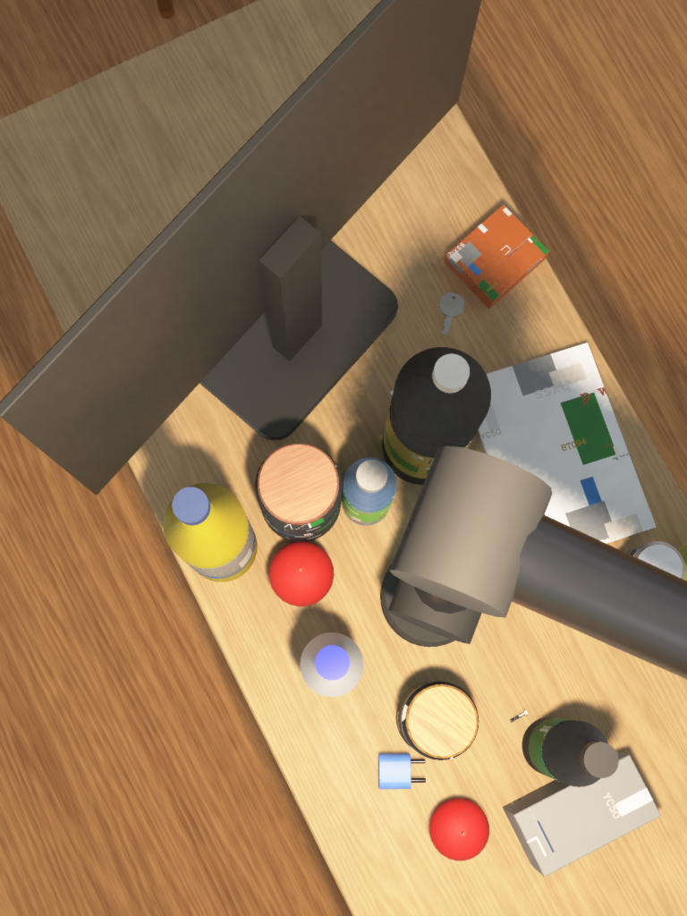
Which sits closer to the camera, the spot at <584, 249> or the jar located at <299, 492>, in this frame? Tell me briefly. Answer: Should be the jar located at <299, 492>.
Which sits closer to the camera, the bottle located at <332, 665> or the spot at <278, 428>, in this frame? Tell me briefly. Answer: Should be the bottle located at <332, 665>.
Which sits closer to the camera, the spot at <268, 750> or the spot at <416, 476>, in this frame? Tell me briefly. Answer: Should be the spot at <416, 476>.
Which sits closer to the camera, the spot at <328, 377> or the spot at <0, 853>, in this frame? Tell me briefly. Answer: Should be the spot at <328, 377>.
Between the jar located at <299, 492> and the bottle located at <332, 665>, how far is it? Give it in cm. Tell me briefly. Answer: roughly 20 cm
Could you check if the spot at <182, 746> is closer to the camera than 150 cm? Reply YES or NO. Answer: NO
